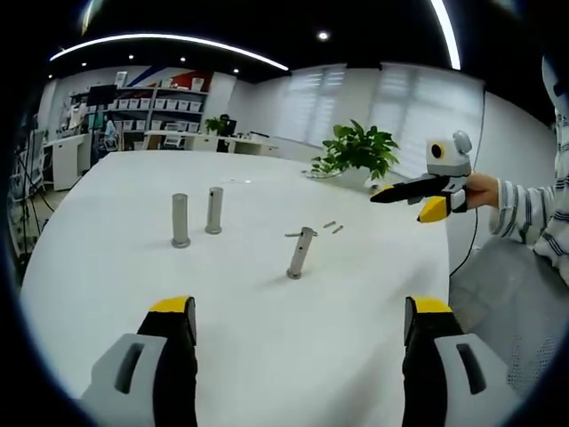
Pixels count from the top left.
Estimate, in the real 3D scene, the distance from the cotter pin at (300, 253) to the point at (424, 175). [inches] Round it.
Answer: About 10 inches.
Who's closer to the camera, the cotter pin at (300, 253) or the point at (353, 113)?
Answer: The cotter pin at (300, 253).
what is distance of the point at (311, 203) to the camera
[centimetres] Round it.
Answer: About 51 centimetres.
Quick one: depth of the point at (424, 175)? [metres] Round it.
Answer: About 0.27 metres.
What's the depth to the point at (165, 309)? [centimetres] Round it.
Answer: About 7 centimetres.
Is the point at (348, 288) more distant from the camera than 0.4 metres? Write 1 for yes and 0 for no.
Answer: 0
